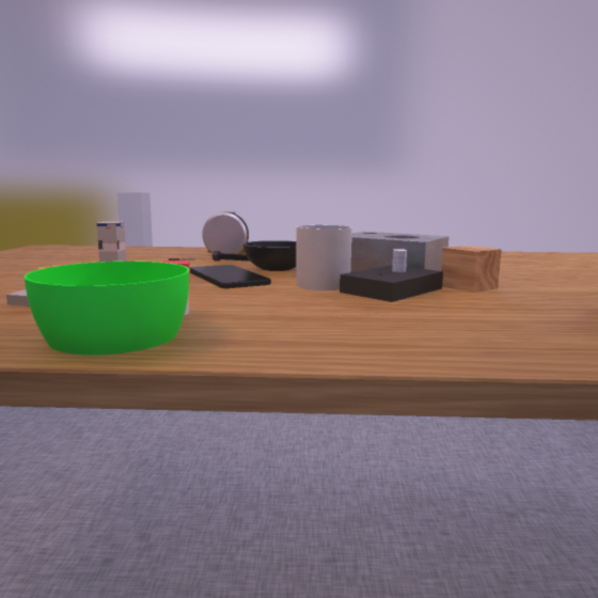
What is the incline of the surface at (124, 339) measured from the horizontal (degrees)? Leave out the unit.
71
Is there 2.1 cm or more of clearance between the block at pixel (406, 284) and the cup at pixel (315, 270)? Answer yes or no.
No
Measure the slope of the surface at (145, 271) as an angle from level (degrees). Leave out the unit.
87
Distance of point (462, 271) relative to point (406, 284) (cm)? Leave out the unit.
10.2
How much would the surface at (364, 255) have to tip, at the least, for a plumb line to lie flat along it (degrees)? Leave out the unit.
0
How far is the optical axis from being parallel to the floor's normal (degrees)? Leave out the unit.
78
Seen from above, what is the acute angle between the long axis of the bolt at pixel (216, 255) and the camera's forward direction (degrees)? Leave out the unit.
70
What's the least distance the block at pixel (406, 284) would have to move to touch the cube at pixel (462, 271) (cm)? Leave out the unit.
1.3
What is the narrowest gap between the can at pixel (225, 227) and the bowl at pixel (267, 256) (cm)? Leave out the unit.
8.6
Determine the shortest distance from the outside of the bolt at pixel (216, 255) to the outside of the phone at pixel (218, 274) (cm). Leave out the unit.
7.1
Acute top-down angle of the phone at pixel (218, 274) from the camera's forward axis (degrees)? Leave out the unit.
29
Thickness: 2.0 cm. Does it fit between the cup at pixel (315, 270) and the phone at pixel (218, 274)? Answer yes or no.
Yes
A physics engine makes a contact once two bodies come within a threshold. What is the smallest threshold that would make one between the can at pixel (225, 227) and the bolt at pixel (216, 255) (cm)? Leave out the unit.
3.1
